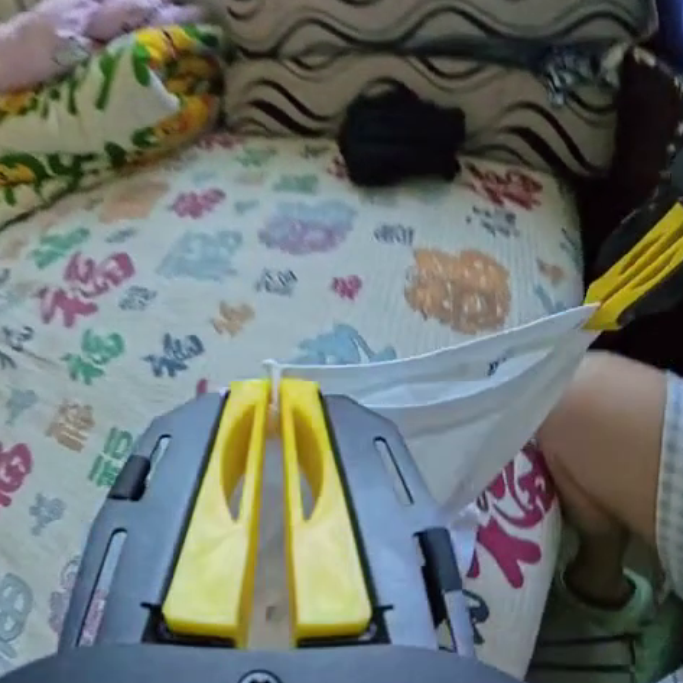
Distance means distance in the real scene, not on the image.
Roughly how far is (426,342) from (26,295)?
1017 millimetres

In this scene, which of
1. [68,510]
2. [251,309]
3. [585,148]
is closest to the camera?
[68,510]

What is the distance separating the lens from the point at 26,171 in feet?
3.710

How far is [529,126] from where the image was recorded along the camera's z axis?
107.4cm

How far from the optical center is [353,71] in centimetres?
114.6

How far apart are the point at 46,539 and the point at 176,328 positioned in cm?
47.8

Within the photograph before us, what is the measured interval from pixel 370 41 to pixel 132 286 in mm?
1022

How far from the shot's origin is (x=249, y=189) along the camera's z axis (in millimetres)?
1107

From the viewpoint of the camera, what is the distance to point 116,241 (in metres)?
0.990

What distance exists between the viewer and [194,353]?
74.1 centimetres

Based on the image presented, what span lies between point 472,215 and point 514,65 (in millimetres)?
507

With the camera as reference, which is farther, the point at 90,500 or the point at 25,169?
the point at 25,169

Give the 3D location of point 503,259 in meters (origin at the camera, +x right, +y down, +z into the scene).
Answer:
(0.374, -0.189, 0.898)

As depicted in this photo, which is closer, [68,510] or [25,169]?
[68,510]

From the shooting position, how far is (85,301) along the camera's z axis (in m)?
0.847

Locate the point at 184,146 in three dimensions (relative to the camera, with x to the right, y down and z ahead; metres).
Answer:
(-0.553, -0.731, 1.330)

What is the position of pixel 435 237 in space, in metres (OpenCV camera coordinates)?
(0.225, -0.244, 0.942)

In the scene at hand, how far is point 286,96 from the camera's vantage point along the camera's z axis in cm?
124.4

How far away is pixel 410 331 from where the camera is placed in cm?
76.6

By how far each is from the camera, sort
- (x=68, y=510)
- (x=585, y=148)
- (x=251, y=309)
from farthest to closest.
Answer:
(x=585, y=148)
(x=251, y=309)
(x=68, y=510)

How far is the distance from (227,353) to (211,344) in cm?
4.2

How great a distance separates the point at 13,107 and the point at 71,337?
1.107 m

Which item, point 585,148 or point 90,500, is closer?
point 90,500
